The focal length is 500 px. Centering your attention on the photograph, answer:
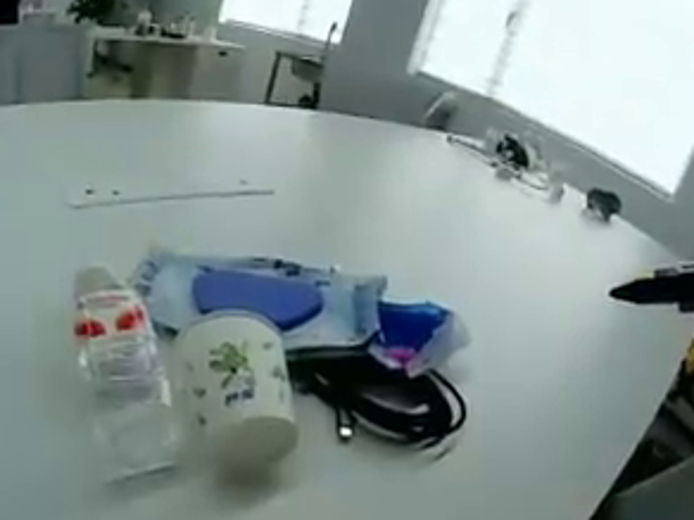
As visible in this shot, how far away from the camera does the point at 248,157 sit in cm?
84.1

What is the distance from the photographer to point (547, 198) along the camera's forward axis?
1449 mm

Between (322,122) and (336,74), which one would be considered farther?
(336,74)

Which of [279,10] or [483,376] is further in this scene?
[279,10]

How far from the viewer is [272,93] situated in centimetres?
346.2

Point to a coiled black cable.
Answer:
(393,404)

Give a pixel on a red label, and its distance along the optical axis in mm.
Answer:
(127, 324), 281 mm

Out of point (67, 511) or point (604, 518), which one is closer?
point (67, 511)

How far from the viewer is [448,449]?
34.8 centimetres

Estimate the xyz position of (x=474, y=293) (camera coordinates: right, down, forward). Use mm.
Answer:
(159, 38, 613)

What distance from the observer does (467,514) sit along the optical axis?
0.295 meters

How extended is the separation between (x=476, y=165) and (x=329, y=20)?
8.405 feet

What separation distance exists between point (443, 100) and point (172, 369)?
1.929 m

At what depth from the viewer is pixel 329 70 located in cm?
341.5

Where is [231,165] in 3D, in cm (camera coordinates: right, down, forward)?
(-18.2, -15.8, 78.8)

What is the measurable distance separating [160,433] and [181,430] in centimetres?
4.2

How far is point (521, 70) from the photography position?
253.1 cm

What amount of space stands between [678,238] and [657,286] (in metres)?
2.061

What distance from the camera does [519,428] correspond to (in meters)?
0.396
